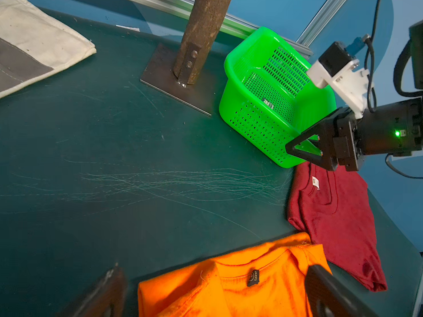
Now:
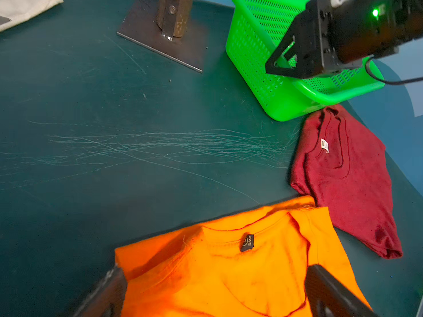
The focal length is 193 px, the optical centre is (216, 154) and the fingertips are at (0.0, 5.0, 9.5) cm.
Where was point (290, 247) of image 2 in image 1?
[290, 282]
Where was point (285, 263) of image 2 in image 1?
[286, 298]
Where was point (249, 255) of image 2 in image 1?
[255, 290]
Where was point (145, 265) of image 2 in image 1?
[166, 298]
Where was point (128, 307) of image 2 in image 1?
out of view
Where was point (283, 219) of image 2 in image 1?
[283, 255]
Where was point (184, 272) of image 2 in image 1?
[201, 306]
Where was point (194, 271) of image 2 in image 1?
[209, 305]
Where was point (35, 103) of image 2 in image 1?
[70, 143]
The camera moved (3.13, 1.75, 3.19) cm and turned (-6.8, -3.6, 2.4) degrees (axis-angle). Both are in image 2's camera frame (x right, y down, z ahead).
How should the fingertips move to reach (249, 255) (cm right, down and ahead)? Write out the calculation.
Match in image 1: (255, 290)
Lens distortion: small
Corrected for the turn = (255, 290) rotated by (6.8, 3.6, -2.4) degrees = (269, 258)
Shift in x = 269 - 249 = 20 px
Pixels from centre = 269 - 216 = 53 px
Depth = (focal length * move right - pixels from centre * move ahead) / shift = (193 * 3.13 - 53 * 3.19) / 20 = (604.09 - 169.07) / 20 = 435.02 / 20 = 21.8 cm
Right of the camera ~ 3.7 cm
Down from the camera ~ 10.7 cm
Offset = (right, down, depth) - fingertips = (3.7, 10.7, 21.8) - (0.0, 5.0, 9.5) = (3.7, 5.7, 12.3) cm
Between the fingers? no
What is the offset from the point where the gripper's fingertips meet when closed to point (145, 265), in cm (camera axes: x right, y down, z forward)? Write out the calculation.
Match in image 1: (166, 298)
Lens distortion: small
Corrected for the turn = (166, 298) rotated by (6.8, 3.6, -2.4) degrees = (187, 265)
Shift in x = 187 - 145 = 42 px
Pixels from centre = 187 - 216 = -29 px
Depth = (focal length * move right - pixels from centre * move ahead) / shift = (193 * 3.13 - (-29) * 3.19) / 42 = (604.09 - (-92.51)) / 42 = 696.6 / 42 = 16.6 cm
Right of the camera ~ -6.1 cm
Down from the camera ~ 8.9 cm
Offset = (right, down, depth) - fingertips = (-6.1, 8.9, 16.6) - (0.0, 5.0, 9.5) = (-6.1, 3.9, 7.1) cm
Between the fingers? no
